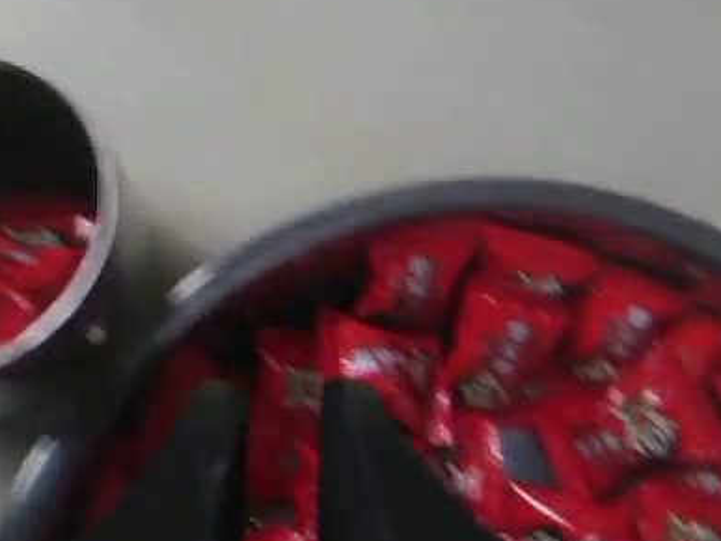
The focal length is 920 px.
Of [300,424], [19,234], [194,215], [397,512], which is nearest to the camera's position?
[397,512]

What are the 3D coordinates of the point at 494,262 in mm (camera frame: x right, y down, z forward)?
(33, -2, 228)

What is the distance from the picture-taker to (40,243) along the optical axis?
197 mm

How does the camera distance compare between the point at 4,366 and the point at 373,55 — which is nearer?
the point at 4,366

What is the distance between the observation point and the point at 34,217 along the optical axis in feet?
0.667

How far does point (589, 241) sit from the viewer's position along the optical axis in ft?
0.759

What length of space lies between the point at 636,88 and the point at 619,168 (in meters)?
0.026

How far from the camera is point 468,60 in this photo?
27.1cm

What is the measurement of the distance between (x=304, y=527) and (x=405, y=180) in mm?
98

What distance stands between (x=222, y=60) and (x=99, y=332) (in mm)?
97

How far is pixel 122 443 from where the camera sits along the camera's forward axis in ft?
0.679

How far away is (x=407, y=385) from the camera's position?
22.7cm

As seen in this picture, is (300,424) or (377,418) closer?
(377,418)

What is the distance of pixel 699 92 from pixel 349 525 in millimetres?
226

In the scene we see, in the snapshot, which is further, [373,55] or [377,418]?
[373,55]

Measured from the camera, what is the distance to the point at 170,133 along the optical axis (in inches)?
9.89

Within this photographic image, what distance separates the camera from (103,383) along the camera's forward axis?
0.657 ft

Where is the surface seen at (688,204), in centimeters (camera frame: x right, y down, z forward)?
(9.4, -1.9, 27.3)

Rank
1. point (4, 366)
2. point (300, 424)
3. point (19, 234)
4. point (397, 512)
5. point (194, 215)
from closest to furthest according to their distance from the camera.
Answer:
point (397, 512) → point (4, 366) → point (19, 234) → point (300, 424) → point (194, 215)

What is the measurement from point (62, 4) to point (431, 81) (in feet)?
0.358

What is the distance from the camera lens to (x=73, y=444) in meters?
0.196

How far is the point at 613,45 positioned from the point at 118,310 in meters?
0.168

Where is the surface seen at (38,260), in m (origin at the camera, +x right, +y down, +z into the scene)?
(-0.069, -0.002, 0.194)
